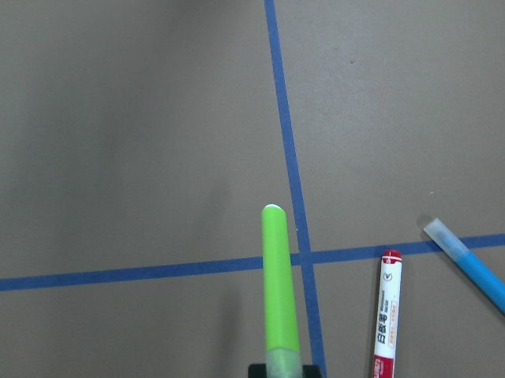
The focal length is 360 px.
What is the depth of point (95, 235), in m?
0.29
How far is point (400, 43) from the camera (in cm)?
35.7
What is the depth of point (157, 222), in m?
0.30
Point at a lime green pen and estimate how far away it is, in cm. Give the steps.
Pixel: (281, 326)
Edge pixels: (264, 291), (293, 290)
Size in the image = √((293 − 264)² + (291 − 290)²) = 29 px
Actual size ≈ 1.2 cm
Depth = focal length × actual size ÷ size in the image = 360 × 1.2 ÷ 29 = 14.9 cm
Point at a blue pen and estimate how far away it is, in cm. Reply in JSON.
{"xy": [490, 283], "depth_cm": 27.8}
